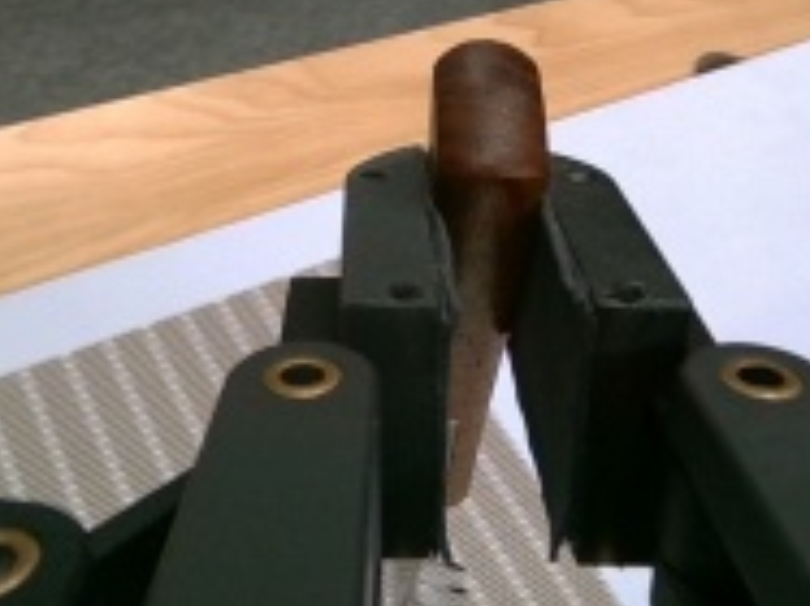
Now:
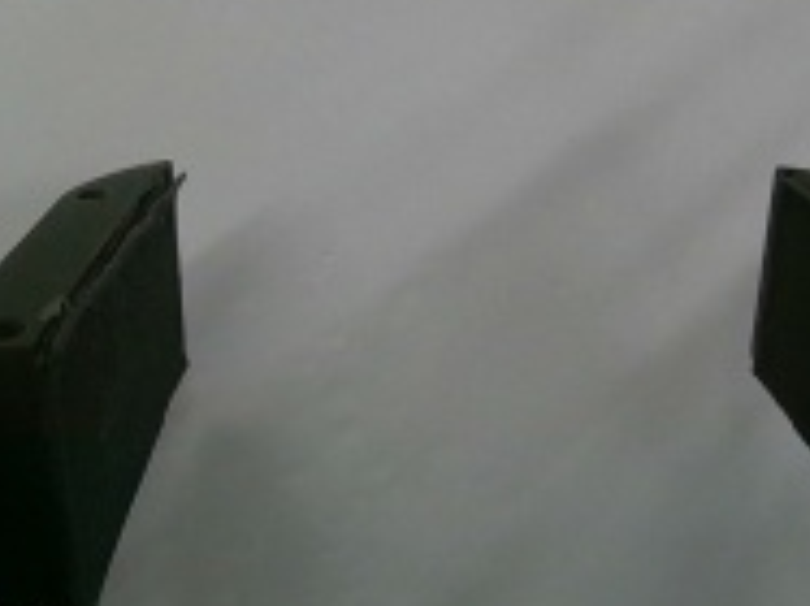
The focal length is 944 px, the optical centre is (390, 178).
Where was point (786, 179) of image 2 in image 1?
on the gripper
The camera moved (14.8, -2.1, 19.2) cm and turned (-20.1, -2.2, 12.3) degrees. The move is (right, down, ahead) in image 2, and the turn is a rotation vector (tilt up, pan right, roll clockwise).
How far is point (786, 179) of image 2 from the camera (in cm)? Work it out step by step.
Match in image 1: it moves with the camera, so can't triangulate
Depth ≈ 9.3 cm
